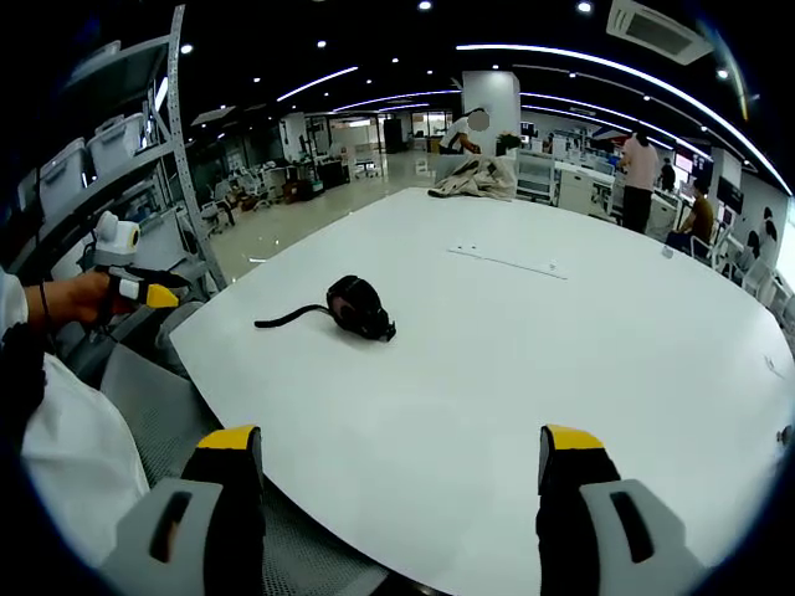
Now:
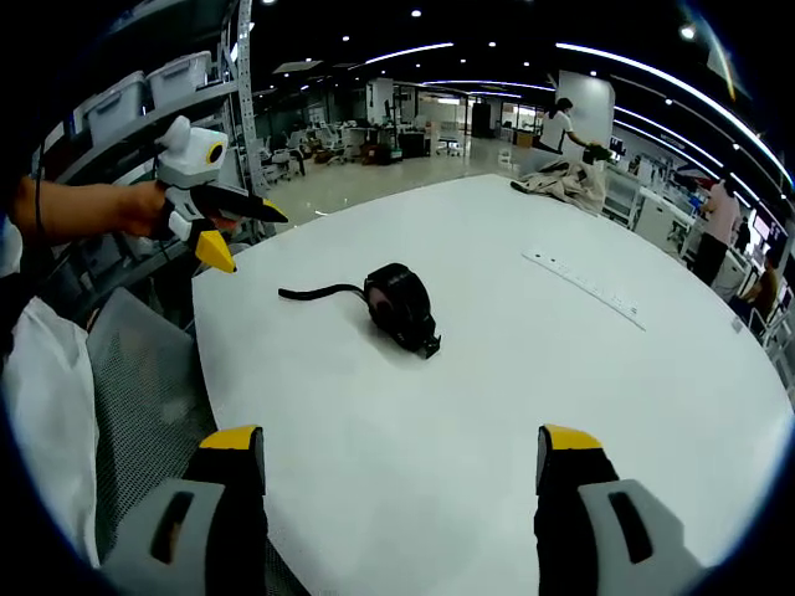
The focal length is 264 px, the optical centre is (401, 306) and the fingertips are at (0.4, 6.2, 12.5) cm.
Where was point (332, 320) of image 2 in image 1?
[305, 336]
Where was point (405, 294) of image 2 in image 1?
[360, 295]
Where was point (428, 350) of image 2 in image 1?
[387, 335]
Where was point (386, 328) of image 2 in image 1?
[351, 328]
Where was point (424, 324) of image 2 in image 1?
[379, 315]
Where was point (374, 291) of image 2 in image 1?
[336, 299]
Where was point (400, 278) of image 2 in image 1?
[353, 285]
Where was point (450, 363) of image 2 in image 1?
[409, 346]
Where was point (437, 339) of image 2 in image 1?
[392, 325]
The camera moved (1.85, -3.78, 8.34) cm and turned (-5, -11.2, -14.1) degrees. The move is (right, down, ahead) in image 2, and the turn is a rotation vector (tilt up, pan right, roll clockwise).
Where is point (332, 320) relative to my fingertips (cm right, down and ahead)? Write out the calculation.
Same point in image 1: (305, 336)
Lens distortion: too large to triangulate
Estimated depth: about 35.6 cm
Right of the camera: about -9.6 cm
Down from the camera: about 1.9 cm
From the fingertips = (right, down, depth) - fingertips = (-9.6, 1.9, 35.6) - (0.4, 6.2, 12.5) = (-10.0, -4.3, 23.1) cm
Between the fingers? no
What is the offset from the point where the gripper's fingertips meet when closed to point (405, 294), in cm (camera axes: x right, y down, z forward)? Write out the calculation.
Same point in image 1: (360, 295)
Lens distortion: small
Corrected for the turn = (360, 295) rotated by (5, 11.2, 14.1) degrees = (418, 269)
Disparity in y = 269 - 294 = -25 px
Pixels from centre = 269 - 306 = -37 px
Depth = (focal length * move down - pixels from centre * move ahead) / disparity = (264 * (-3.78) - (-37) * 8.34) / (-25) = (-997.92 - (-308.58)) / (-25) = -689.34 / (-25) = 27.6 cm
Right of the camera = (x - centre x) * depth / focal length = (405 - 401) * 27.6 / 264 = 0.4 cm
Down from the camera = (y - centre y) * depth / focal length = (294 - 306) * 27.6 / 264 = -1.3 cm
From the fingertips = (right, down, depth) - fingertips = (0.4, -1.3, 27.6) - (0.4, 6.2, 12.5) = (0.0, -7.5, 15.1) cm
Between the fingers? no
